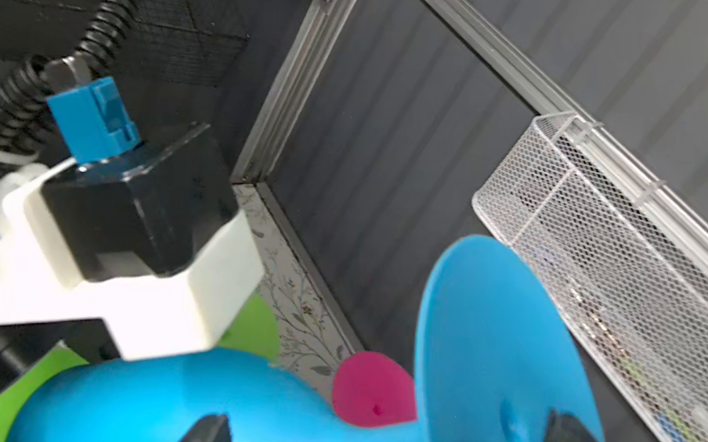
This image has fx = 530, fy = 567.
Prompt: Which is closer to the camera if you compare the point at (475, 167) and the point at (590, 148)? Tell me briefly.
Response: Closer: the point at (590, 148)

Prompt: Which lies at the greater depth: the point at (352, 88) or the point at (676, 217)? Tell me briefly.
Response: The point at (352, 88), by depth.

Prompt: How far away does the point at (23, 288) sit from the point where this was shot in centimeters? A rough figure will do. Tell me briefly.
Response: Depth: 13 centimeters.

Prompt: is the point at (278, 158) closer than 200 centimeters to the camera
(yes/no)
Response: yes

